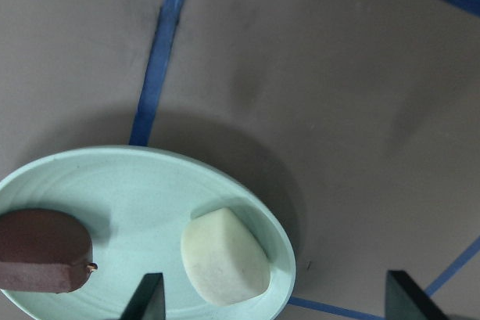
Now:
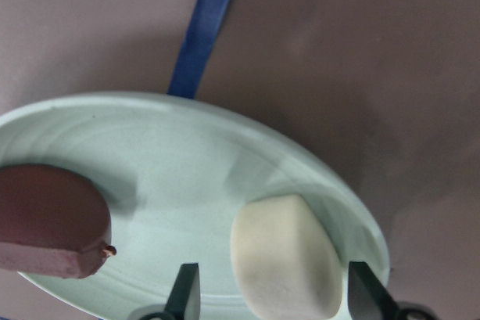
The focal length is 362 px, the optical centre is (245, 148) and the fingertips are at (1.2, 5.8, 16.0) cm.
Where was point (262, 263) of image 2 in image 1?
[203, 255]
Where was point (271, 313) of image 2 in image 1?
[214, 293]
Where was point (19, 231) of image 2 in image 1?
[24, 254]
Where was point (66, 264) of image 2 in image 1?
[60, 277]
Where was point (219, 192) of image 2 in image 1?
[171, 214]
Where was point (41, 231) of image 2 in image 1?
[41, 253]
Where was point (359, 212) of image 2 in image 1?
[266, 213]
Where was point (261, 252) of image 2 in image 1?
[201, 247]
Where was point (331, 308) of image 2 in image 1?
[257, 283]
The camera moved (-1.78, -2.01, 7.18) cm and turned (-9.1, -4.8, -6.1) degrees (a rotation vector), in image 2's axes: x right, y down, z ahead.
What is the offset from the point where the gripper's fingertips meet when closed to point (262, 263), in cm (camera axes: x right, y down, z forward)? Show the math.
Match in image 1: (203, 255)
Lens distortion: small
Corrected for the turn = (203, 255) rotated by (9.1, 4.8, 6.1) degrees = (227, 191)
Shift in y = 191 - 263 = -72 px
Pixels from centre = 191 - 148 = 43 px
Depth = (focal length * move down - pixels from centre * move ahead) / shift = (362 * (-2.01) - 43 * 7.18) / (-72) = (-727.62 - 308.74) / (-72) = -1036.36 / (-72) = 14.4 cm
Right of the camera = (x - centre x) * depth / focal length = (262 - 245) * 14.4 / 362 = 0.7 cm
Down from the camera = (y - centre y) * depth / focal length = (263 - 148) * 14.4 / 362 = 4.6 cm
Offset = (right, down, depth) - fingertips = (0.7, 4.6, 14.4) - (1.2, 5.8, 16.0) = (-0.5, -1.2, -1.6) cm
Between the fingers? maybe
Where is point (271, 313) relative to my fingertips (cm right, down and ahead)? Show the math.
Match in image 1: (214, 293)
Lens distortion: small
Corrected for the turn = (214, 293) rotated by (9.1, 4.8, 6.1) degrees = (234, 227)
Shift in y = 227 - 313 = -86 px
Pixels from centre = 227 - 148 = 79 px
Depth = (focal length * move down - pixels from centre * move ahead) / shift = (362 * (-2.01) - 79 * 7.18) / (-86) = (-727.62 - 567.22) / (-86) = -1294.84 / (-86) = 15.1 cm
Right of the camera = (x - centre x) * depth / focal length = (271 - 245) * 15.1 / 362 = 1.1 cm
Down from the camera = (y - centre y) * depth / focal length = (313 - 148) * 15.1 / 362 = 6.9 cm
Offset = (right, down, depth) - fingertips = (1.1, 6.9, 15.1) - (1.2, 5.8, 16.0) = (-0.1, 1.1, -0.9) cm
Between the fingers? yes
